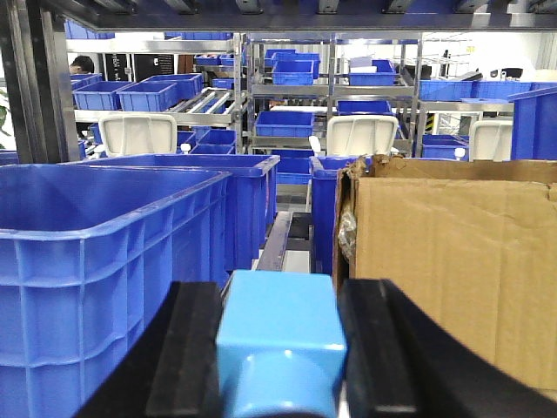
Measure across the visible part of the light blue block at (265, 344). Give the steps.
Actual span ≈ 2.7 cm
Endpoints: (217, 344), (345, 344)
Span in the image = 345 − 217 = 128 px
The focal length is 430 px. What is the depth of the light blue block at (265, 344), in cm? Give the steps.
Distance = focal length × actual span / span in the image = 430 × 2.7 / 128 = 9.1 cm
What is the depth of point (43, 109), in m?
0.851
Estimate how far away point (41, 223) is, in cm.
65.9
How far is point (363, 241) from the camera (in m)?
0.335
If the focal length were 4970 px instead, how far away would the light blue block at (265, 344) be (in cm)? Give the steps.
Distance = focal length × actual span / span in the image = 4970 × 2.7 / 128 = 104.8 cm
